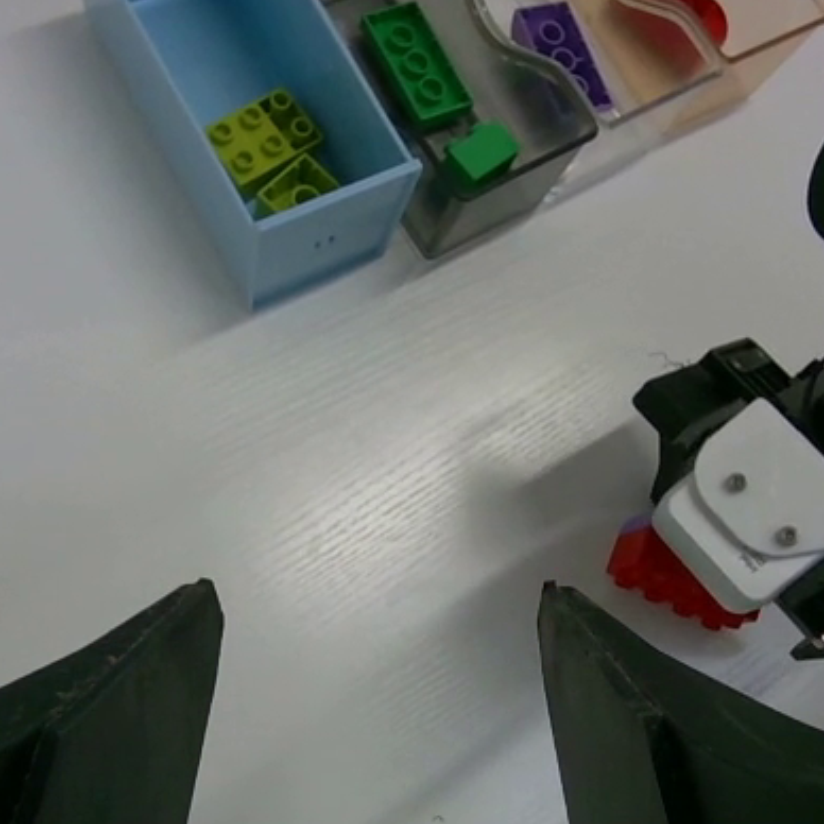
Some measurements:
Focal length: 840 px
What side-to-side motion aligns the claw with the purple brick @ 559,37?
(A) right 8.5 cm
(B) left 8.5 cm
A
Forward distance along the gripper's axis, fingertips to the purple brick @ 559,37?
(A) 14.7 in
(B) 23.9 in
A
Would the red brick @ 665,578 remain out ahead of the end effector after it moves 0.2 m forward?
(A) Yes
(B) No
B
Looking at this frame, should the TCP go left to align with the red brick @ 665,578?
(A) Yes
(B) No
B
